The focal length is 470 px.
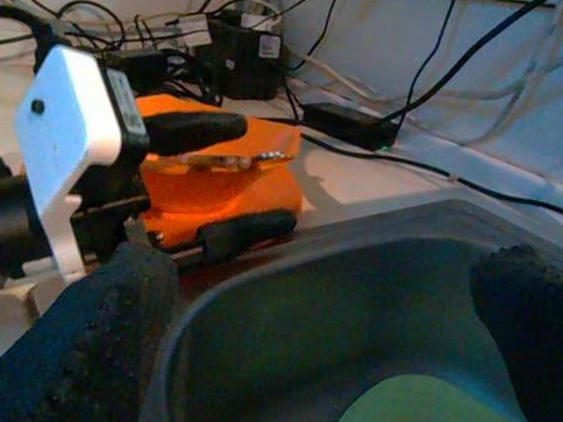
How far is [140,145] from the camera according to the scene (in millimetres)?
171

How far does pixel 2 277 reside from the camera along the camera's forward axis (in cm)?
20.8

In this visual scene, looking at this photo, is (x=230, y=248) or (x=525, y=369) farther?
(x=230, y=248)

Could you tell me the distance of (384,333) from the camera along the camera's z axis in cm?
42.4

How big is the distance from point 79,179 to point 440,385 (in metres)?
0.39

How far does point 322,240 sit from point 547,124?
10.47 inches

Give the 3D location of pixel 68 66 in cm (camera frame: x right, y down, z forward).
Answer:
(-7.4, -5.0, 16.5)

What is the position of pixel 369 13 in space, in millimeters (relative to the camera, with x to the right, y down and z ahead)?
(117, -264, 618)

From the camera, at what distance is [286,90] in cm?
71.5

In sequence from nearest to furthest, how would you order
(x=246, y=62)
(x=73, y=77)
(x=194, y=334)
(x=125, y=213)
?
(x=73, y=77) < (x=125, y=213) < (x=194, y=334) < (x=246, y=62)

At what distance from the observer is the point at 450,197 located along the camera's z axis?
48.8 centimetres

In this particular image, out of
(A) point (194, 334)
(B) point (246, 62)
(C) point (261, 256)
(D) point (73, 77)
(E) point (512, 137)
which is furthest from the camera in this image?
(B) point (246, 62)

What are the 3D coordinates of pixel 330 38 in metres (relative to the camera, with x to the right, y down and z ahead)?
(0.074, -0.256, 0.693)

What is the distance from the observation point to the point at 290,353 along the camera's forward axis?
1.213 feet

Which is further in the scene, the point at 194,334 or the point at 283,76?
the point at 283,76

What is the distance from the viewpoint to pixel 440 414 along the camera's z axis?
40.6cm

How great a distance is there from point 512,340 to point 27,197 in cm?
19.4

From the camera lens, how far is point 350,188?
18.89 inches

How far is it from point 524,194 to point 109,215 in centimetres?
42.9

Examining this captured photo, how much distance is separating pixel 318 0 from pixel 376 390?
55.9 cm

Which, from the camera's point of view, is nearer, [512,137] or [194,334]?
[194,334]

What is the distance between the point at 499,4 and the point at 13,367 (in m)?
0.53

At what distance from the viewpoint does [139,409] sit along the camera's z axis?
8.2 cm
